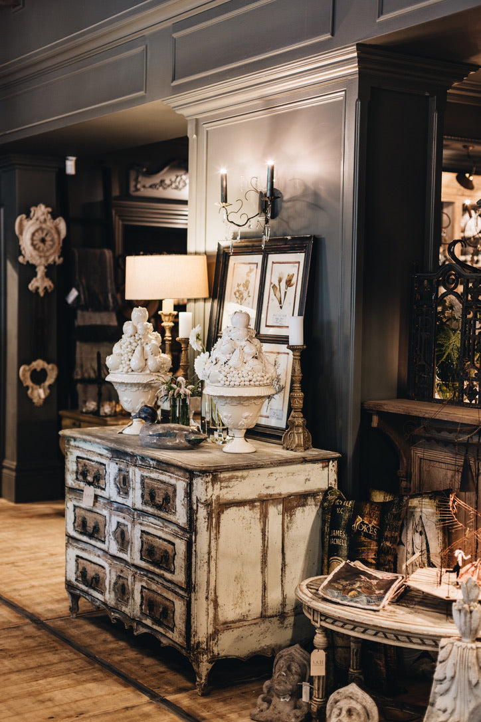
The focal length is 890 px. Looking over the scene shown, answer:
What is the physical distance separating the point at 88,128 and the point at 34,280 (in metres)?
1.59

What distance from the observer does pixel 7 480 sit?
6996 mm

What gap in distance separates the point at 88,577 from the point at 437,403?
182 centimetres

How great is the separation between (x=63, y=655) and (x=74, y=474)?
2.81 ft

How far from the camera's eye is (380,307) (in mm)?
3848

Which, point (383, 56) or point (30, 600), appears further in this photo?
point (30, 600)

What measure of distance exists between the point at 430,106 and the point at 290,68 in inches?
25.4

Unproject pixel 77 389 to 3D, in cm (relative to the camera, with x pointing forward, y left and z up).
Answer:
(709, 130, -23)

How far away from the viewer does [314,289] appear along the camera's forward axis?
3.94 m

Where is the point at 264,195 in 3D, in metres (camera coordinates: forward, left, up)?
(4.19, -0.11, 0.78)

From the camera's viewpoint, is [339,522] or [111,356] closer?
[339,522]

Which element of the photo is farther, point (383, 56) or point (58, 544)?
point (58, 544)

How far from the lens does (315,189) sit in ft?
12.9

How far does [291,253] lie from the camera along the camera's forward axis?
13.2 feet

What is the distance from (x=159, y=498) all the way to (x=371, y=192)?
158 centimetres

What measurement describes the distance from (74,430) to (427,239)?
6.23 ft

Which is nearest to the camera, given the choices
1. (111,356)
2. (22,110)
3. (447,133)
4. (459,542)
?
(459,542)

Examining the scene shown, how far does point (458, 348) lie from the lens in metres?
3.68

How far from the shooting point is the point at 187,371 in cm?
458

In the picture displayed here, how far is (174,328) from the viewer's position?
6.94 m

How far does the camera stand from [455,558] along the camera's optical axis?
11.2 ft

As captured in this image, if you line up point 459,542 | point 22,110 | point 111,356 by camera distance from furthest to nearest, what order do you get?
point 22,110 → point 111,356 → point 459,542

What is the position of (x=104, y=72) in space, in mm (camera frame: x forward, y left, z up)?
(5223, 798, 1696)
